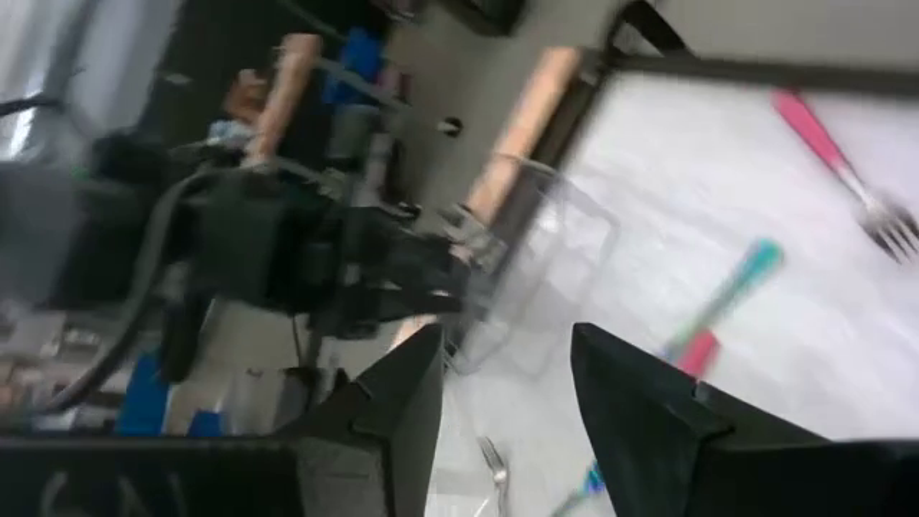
How far away along the pointing direction is the fork at (888, 223) from the gripper fingertips? Use centimeters.
23.2
How much lateral travel brings the tool tip in line with the fork at (888, 223)? Use centimeters. Use signs: + is right.
30.4
